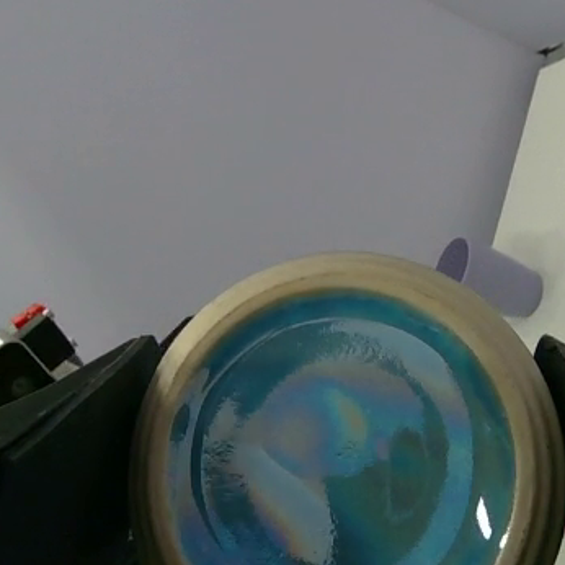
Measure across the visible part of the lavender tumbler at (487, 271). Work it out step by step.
Actual size ≈ 12.0 cm
Endpoints: (448, 246), (538, 305)
Size in the image = sqrt((538 - 448)^2 + (305 - 246)^2) = 108 px
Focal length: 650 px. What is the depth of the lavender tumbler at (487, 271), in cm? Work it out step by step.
Depth = focal length * actual size / size in the image = 650 * 12.0 / 108 = 72.2 cm
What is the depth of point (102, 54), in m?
0.747
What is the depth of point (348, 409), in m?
0.122
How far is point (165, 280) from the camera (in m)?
0.766
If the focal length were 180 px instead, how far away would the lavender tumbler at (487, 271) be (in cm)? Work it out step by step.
Depth = focal length * actual size / size in the image = 180 * 12.0 / 108 = 20.0 cm
